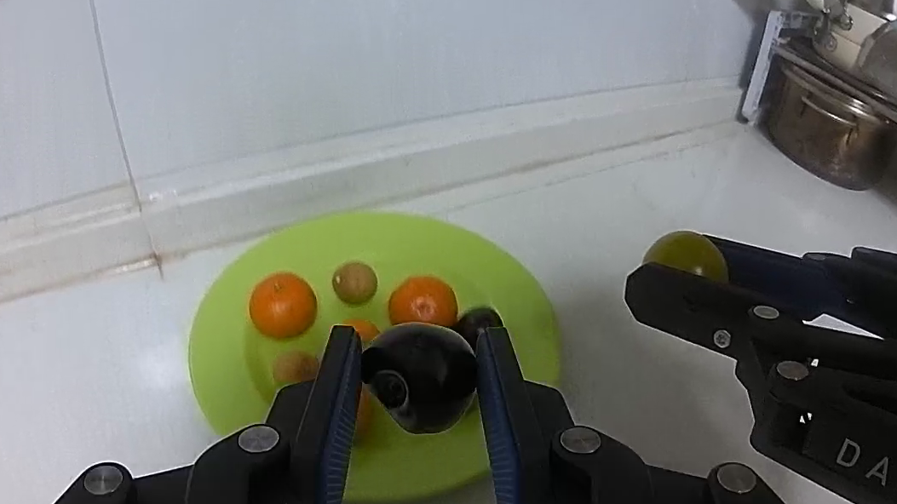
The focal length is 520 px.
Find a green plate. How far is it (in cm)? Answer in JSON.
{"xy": [393, 463], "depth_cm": 23.5}
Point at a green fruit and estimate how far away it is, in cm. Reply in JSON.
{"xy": [691, 251], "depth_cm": 14.8}
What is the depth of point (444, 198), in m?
0.441
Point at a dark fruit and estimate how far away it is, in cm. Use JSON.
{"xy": [422, 367], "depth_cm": 11.3}
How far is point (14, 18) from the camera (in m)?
0.236
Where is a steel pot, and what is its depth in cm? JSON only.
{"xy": [819, 125], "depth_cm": 48.8}
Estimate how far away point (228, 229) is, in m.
0.378
